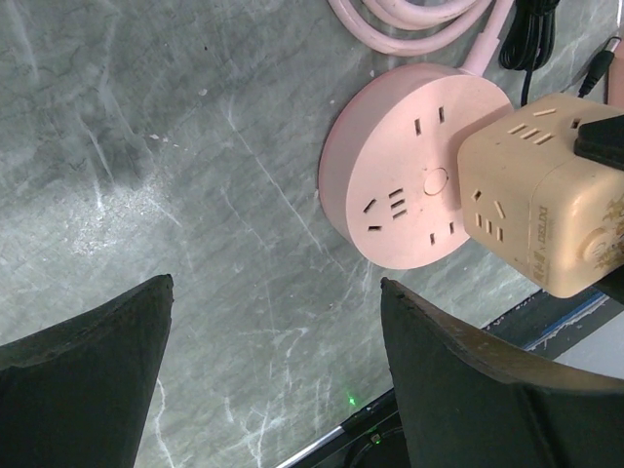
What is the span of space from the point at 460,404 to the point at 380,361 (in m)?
0.25

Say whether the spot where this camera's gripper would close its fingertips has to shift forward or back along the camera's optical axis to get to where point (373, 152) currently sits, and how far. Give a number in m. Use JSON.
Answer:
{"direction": "forward", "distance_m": 0.034}

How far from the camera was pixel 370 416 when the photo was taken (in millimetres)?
345

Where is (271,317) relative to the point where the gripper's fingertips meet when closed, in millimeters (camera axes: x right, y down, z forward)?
(-11, 30, 97)

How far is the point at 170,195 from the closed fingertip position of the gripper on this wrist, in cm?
7.0

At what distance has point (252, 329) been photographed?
0.24m

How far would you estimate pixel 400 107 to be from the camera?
178 mm

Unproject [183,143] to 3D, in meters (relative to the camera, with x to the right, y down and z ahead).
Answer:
(-0.054, -0.038, 0.175)

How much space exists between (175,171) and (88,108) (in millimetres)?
41

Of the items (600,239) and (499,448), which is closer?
(499,448)

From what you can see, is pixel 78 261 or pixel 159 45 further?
pixel 78 261

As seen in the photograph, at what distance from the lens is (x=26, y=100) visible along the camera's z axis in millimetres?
143

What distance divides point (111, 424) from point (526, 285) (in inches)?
13.24

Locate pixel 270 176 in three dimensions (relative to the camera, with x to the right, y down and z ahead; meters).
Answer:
(-0.020, -0.027, 0.200)

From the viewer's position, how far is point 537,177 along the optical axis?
0.498 ft

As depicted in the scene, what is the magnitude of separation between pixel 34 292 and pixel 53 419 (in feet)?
0.42

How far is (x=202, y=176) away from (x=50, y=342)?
0.369ft

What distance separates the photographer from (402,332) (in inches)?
4.74

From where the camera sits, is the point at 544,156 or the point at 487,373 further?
the point at 544,156

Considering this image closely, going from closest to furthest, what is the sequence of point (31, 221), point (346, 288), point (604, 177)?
point (604, 177) → point (31, 221) → point (346, 288)

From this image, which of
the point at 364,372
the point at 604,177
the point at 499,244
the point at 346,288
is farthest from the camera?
the point at 364,372

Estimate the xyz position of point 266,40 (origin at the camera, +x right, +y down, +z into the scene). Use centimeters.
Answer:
(-1.8, -7.8, 16.9)

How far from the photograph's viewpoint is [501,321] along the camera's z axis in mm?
360

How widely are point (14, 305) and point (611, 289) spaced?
25.1cm

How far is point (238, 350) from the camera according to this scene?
248 mm

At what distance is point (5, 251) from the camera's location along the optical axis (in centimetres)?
16.4

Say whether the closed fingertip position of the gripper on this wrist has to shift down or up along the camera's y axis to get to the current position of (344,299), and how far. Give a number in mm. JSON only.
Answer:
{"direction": "down", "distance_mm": 23}
